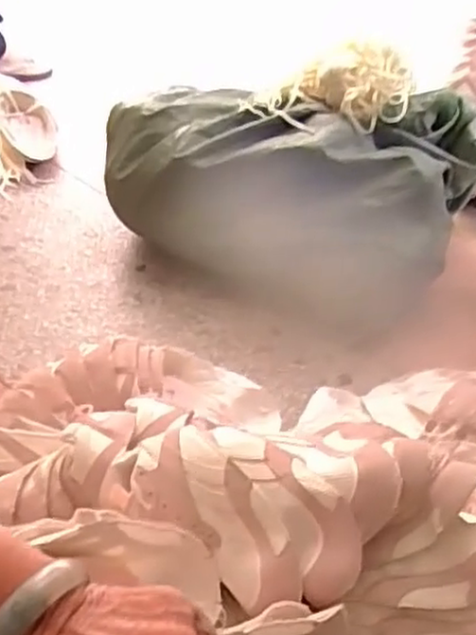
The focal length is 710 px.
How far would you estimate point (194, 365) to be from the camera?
108.4 cm

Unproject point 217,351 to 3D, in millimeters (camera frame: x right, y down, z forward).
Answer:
(-37, 61, 1262)

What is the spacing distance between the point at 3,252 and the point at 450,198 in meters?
0.945

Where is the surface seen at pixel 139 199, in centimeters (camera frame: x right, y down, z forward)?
(-19.2, -22.9, 140.7)

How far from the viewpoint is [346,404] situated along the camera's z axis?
112.2 centimetres

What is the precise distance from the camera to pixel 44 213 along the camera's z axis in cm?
163.0

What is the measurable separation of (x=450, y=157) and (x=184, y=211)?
20.38 inches

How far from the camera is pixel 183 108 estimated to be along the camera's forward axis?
4.541 feet

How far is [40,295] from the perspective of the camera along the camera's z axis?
137.6 centimetres

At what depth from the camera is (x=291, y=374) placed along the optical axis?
121.7cm

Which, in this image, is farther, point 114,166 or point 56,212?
point 56,212

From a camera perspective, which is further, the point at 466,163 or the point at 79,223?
the point at 79,223

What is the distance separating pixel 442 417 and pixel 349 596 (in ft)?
1.311

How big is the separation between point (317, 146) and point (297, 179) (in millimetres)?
70

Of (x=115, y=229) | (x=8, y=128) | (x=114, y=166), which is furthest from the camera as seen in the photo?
(x=8, y=128)

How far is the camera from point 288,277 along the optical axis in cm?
145.8

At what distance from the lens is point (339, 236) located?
1.403 m

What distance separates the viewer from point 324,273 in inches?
57.02

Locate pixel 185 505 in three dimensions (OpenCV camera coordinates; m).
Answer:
(-0.048, 0.174, 0.650)

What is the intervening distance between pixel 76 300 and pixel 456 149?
78.9 cm

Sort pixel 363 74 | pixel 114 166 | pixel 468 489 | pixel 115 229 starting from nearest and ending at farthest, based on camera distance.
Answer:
pixel 468 489
pixel 363 74
pixel 114 166
pixel 115 229

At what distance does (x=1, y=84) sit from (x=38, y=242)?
0.676 metres

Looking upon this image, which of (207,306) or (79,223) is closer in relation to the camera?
(207,306)
